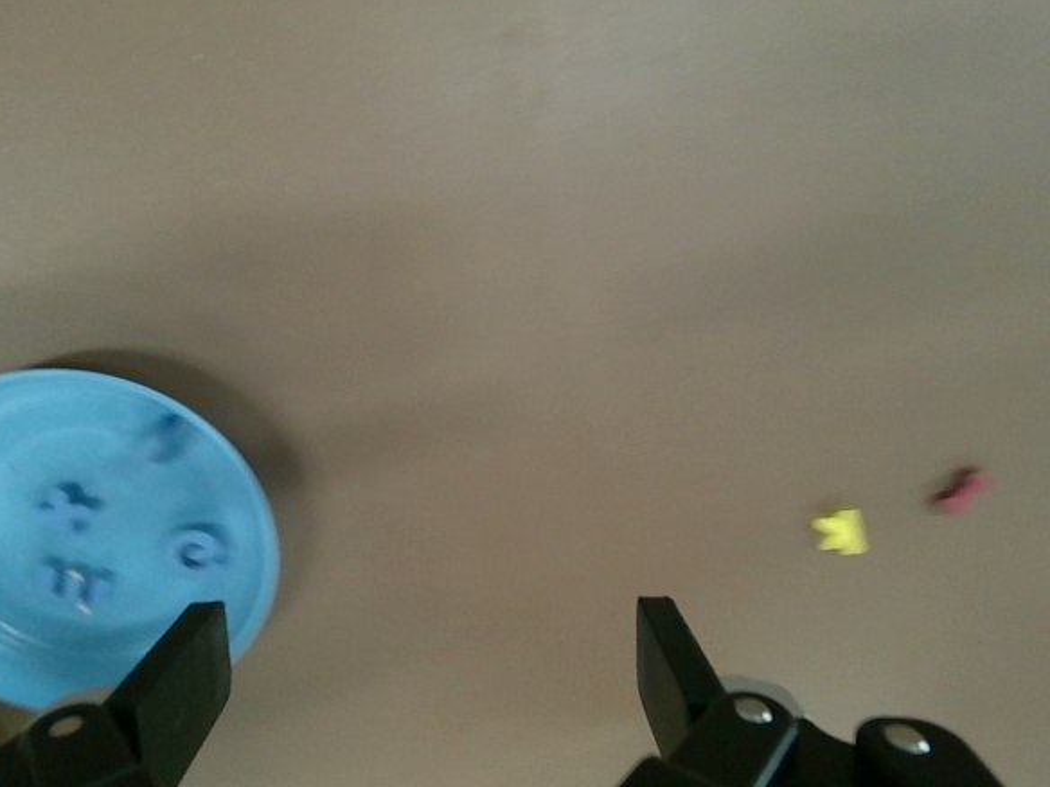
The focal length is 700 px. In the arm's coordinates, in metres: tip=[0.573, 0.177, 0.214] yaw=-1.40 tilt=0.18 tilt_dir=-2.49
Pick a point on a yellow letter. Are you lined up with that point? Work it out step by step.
Yellow letter: at (838, 530)
Spot straight below the gripper: (419, 360)
Error right in the image ≈ 0.254 m
Error up in the image ≈ -0.119 m
Image right, in the arm's axes = (cos(yaw), sin(yaw)) = (cos(-1.40), sin(-1.40)) = (0.170, -0.985)
Image up, in the arm's axes = (-sin(yaw), cos(yaw)) = (0.985, 0.170)
Move = error right · image right + error up · image up = 0.254 · (0.170, -0.985) + (-0.119) · (0.985, 0.170) = (-0.074, -0.270) m
New position = tip + move = (0.573, 0.177) + (-0.074, -0.270) = (0.499, -0.093) m
Distance to move = √((-0.074)² + (-0.270)²) = 0.280 m
Lined up (within 0.02 m)? 0.280 ≥ 0.02, so no
